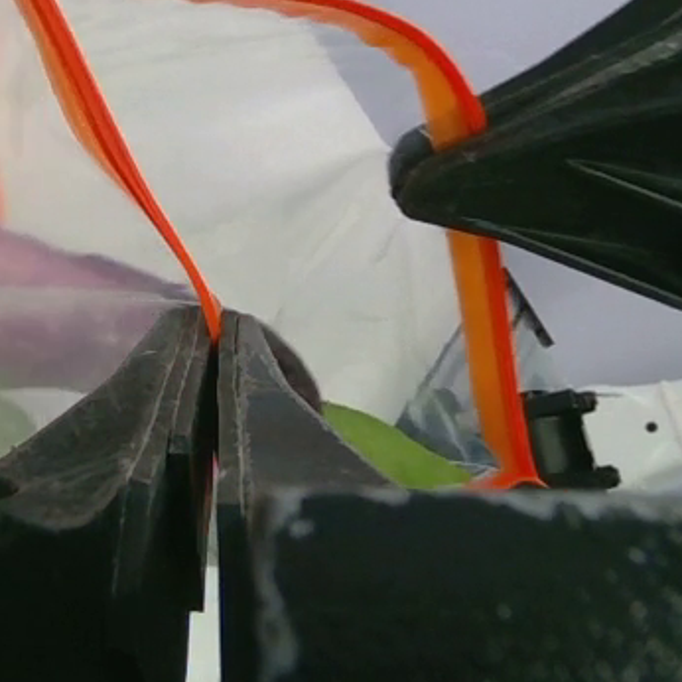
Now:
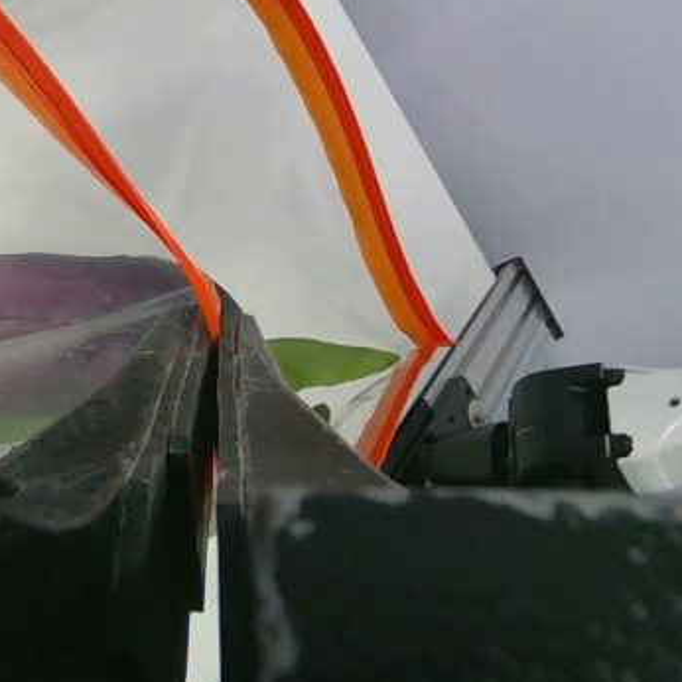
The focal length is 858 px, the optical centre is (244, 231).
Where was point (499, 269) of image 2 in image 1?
hidden
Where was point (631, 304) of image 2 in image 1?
[616, 308]
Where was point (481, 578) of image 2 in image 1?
on the gripper
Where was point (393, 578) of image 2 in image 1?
on the gripper
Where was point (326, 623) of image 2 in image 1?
on the gripper
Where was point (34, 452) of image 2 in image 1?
on the gripper
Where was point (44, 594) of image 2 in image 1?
on the gripper
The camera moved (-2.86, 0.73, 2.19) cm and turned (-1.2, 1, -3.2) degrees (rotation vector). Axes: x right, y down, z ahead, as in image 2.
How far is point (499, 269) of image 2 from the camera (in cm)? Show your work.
Same point in image 1: hidden, so can't triangulate
Depth by eye ≈ 85.6 cm
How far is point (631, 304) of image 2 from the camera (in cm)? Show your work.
Same point in image 1: (616, 308)
Lens distortion: small
With the camera's turn undone = (616, 308) rotated by (1.2, -1, 3.2) degrees = (593, 309)
Parallax in x = 593 - 631 = -38 px
Pixels from centre = 593 - 244 = 349 px
Depth = (focal length × move right - pixels from centre × move ahead) / parallax = (858 × (-2.86) - 349 × 2.19) / (-38) = (-2453.88 - 764.31) / (-38) = -3218.19 / (-38) = 84.7 cm
